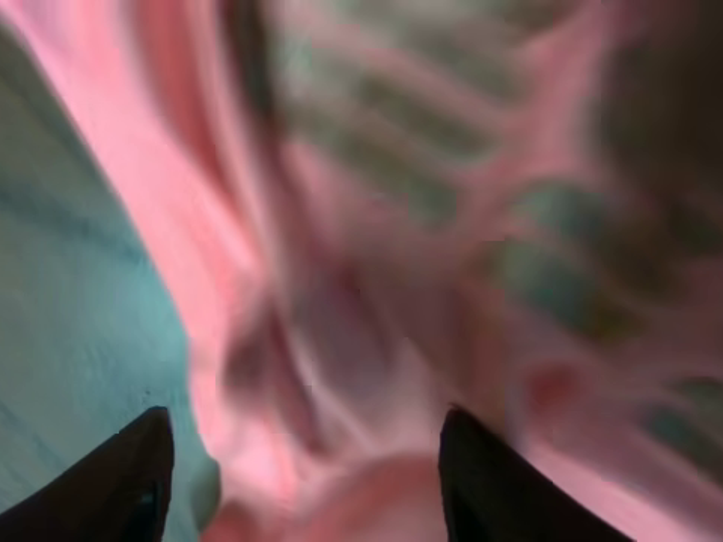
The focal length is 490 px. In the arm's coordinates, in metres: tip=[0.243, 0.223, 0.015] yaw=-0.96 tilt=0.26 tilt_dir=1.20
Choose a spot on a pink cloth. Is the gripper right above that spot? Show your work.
Pink cloth: at (353, 328)
Going straight down, the gripper lands at: (320, 396)
Offset right in the image ≈ 0.007 m
Offset up in the image ≈ 0.017 m
Image right, in the arm's axes = (cos(yaw), sin(yaw)) = (cos(-0.96), sin(-0.96)) = (0.574, -0.819)
Image up, in the arm's axes = (-sin(yaw), cos(yaw)) = (0.819, 0.574)
Move = offset right · image right + offset up · image up = 0.007 · (0.574, -0.819) + 0.017 · (0.819, 0.574) = (0.018, 0.004) m
Goal = tip + move = (0.243, 0.223) + (0.018, 0.004) = (0.261, 0.227) m
Length of the move = √(0.018² + 0.004²) = 0.018 m
Lined up (within 0.02 m)? 0.018 < 0.02, so yes
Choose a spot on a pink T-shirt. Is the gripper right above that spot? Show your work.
Pink T-shirt: at (454, 194)
Going straight down, the gripper lands at: (320, 396)
Offset right in the image ≈ 0.027 m
Offset up in the image ≈ 0.047 m
Image right, in the arm's axes = (cos(yaw), sin(yaw)) = (cos(-0.96), sin(-0.96)) = (0.574, -0.819)
Image up, in the arm's axes = (-sin(yaw), cos(yaw)) = (0.819, 0.574)
Move = offset right · image right + offset up · image up = 0.027 · (0.574, -0.819) + 0.047 · (0.819, 0.574) = (0.054, 0.005) m
Goal = tip + move = (0.243, 0.223) + (0.054, 0.005) = (0.297, 0.228) m
Length of the move = √(0.054² + 0.005²) = 0.054 m
Lined up (within 0.02 m)? 0.054 ≥ 0.02, so no
